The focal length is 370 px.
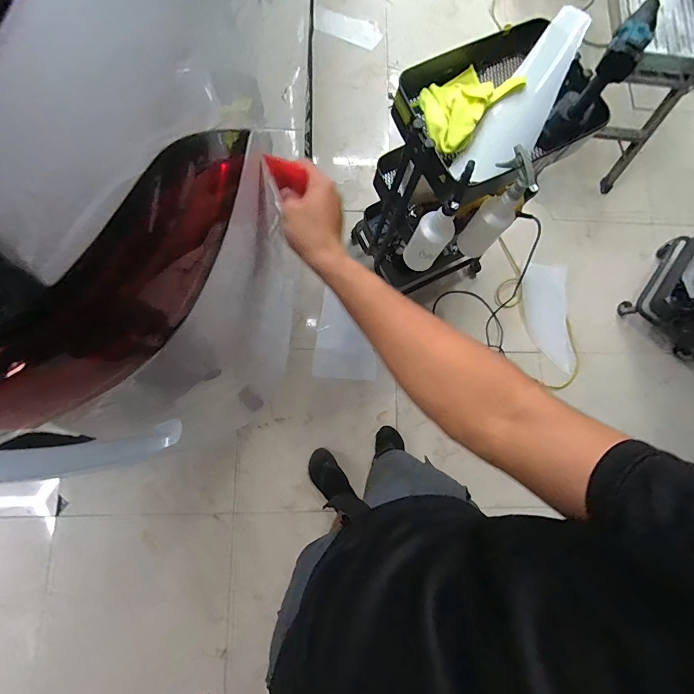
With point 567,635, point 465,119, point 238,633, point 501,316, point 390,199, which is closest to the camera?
point 567,635

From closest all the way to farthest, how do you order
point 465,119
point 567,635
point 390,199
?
1. point 567,635
2. point 465,119
3. point 390,199

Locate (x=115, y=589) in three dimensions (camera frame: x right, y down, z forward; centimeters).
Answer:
(-79.4, 83.3, 124.8)

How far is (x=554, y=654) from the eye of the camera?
19.1cm

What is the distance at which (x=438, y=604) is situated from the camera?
26.7 cm

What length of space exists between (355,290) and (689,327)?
1558mm

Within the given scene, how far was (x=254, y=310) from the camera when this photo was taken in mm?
1330

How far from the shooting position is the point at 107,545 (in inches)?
49.67

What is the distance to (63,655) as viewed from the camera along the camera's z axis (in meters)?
1.184

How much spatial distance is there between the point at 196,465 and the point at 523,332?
136.0cm

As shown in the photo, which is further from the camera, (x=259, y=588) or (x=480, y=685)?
(x=259, y=588)

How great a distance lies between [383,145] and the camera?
1.623m

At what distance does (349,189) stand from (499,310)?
80.5cm

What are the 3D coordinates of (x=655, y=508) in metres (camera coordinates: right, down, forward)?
(0.182, 0.095, 0.218)

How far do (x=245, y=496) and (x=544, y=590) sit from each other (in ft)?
4.044

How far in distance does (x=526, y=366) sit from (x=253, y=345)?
1.067 meters

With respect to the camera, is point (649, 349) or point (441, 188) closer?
point (441, 188)

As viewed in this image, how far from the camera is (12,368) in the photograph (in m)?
0.337

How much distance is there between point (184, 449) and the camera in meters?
1.287

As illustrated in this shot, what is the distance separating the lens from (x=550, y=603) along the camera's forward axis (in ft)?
0.708

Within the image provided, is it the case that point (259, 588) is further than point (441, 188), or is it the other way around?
point (259, 588)

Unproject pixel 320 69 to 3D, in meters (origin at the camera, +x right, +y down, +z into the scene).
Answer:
(-0.123, -1.274, 1.681)

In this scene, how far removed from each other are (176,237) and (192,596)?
1368mm
